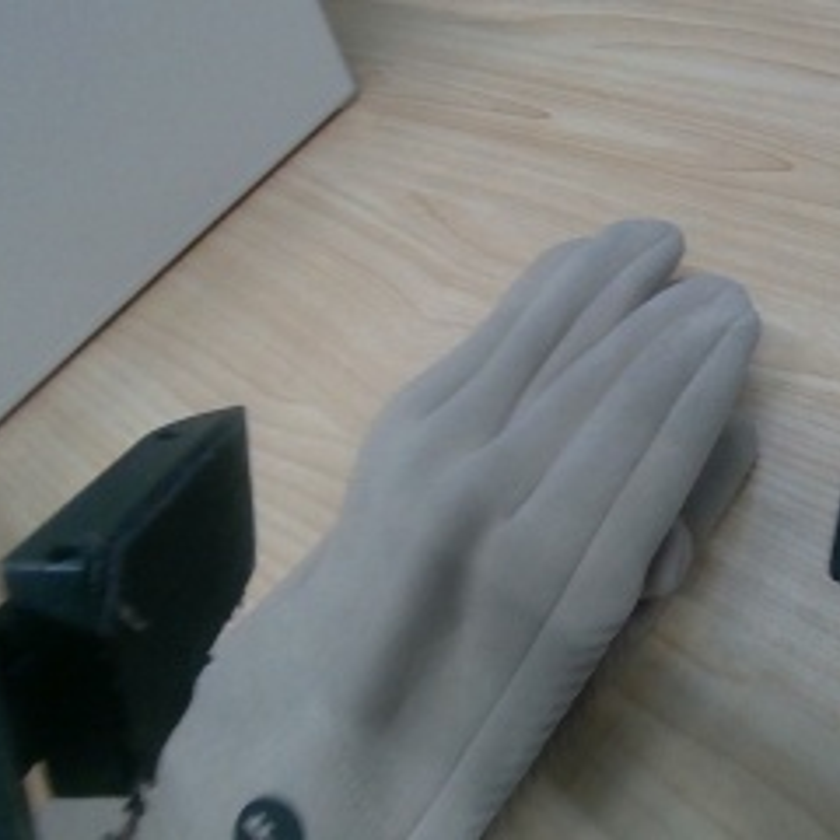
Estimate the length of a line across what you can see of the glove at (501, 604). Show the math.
Physical size ≈ 6.8 cm
Opposite edges: (351, 487), (589, 672)
Size in pixels = √((589 − 351)² + (672 − 487)²) = 301 px
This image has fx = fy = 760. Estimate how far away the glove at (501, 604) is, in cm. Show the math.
Distance from the camera = focal length × physical size / size in pixels = 760 × 6.8 / 301 = 17.2 cm
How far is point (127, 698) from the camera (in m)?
0.07
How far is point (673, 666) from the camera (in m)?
0.17
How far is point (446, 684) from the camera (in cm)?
15.4
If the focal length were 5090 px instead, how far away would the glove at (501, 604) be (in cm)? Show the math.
Distance from the camera = focal length × physical size / size in pixels = 5090 × 6.8 / 301 = 115.0 cm
